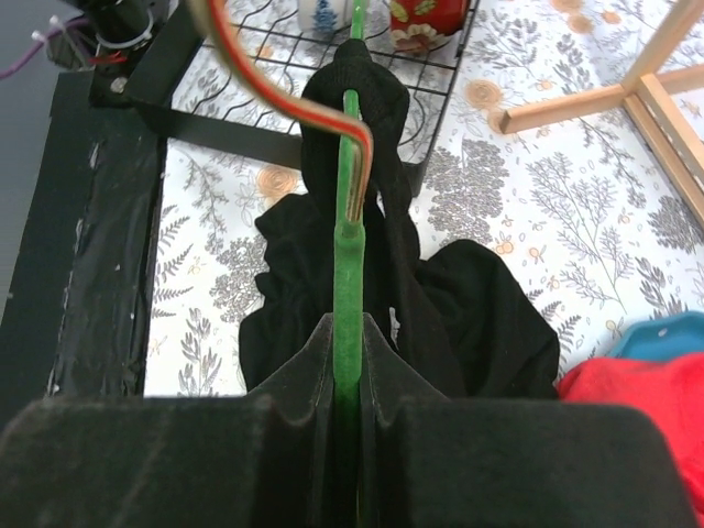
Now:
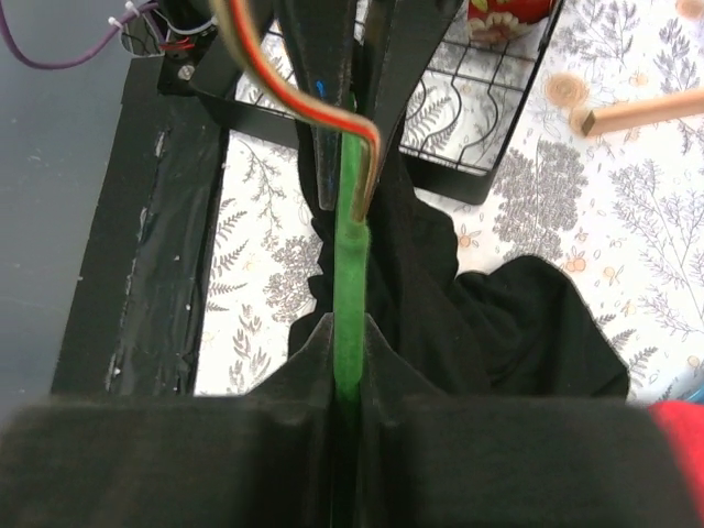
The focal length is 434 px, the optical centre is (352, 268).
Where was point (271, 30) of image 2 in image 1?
[204, 43]
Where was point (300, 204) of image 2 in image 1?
[243, 207]
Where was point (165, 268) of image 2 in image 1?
[106, 279]
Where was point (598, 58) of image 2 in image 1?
[508, 67]
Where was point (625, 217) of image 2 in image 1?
[543, 203]
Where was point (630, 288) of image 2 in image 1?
[553, 265]
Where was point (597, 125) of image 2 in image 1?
[513, 123]
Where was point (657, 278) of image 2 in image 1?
[574, 255]
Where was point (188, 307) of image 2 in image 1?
[132, 315]
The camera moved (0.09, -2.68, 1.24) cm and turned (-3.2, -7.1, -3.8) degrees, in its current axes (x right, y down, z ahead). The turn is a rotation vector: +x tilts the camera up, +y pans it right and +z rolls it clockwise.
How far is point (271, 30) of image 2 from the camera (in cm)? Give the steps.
In image 1: (204, 43)
Lens distortion: small
Corrected for the turn = (204, 43) rotated by (3.2, 7.1, 3.8) degrees = (274, 12)
Parallax in y = 12 - 30 = -18 px
Pixels from centre = 12 - 268 = -256 px
Depth = (focal length * move down - pixels from centre * move ahead) / parallax = (434 * (-2.68) - (-256) * 1.24) / (-18) = (-1163.12 - (-317.44)) / (-18) = -845.68 / (-18) = 47.0 cm
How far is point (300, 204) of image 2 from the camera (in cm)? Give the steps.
In image 1: (243, 207)
Lens distortion: small
Corrected for the turn = (243, 207) rotated by (3.2, 7.1, 3.8) degrees = (303, 178)
Parallax in y = 178 - 204 = -26 px
Pixels from centre = 178 - 268 = -90 px
Depth = (focal length * move down - pixels from centre * move ahead) / parallax = (434 * (-2.68) - (-90) * 1.24) / (-26) = (-1163.12 - (-111.6)) / (-26) = -1051.52 / (-26) = 40.4 cm
